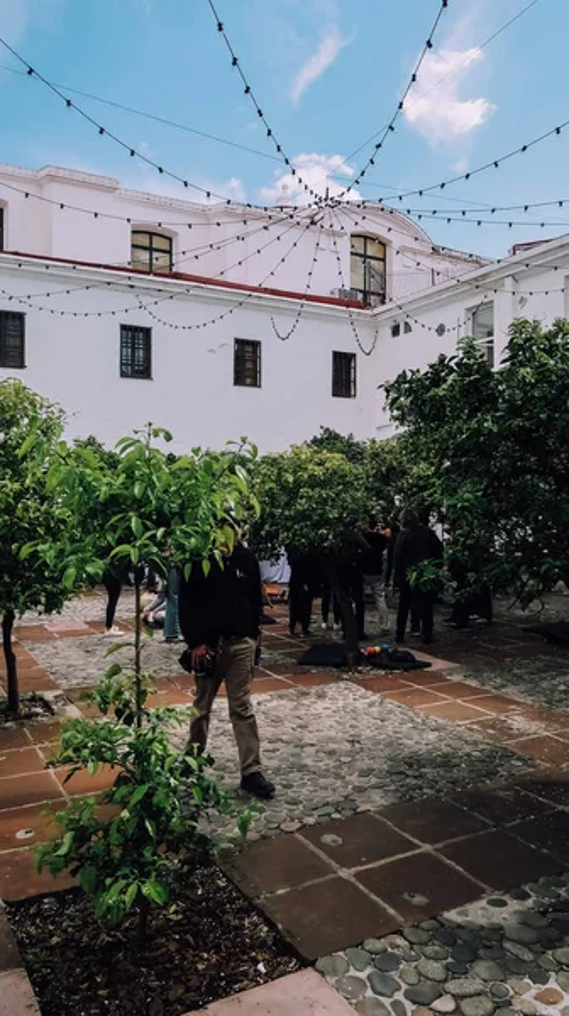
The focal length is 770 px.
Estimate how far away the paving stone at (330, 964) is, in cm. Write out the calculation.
Edge pixels: (316, 970), (347, 960)
Physical size ≈ 12.6 cm
Size in pixels = √((347 - 316)² + (970 - 960)²) = 33 px
Depth = focal length × physical size / size in pixels = 770 × 12.6 / 33 = 294.0 cm
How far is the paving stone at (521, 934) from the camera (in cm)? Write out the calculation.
Edge pixels: (504, 930), (538, 939)
Physical size ≈ 14.6 cm
Size in pixels = √((538 - 504)² + (939 - 930)²) = 35 px
Depth = focal length × physical size / size in pixels = 770 × 14.6 / 35 = 321.2 cm
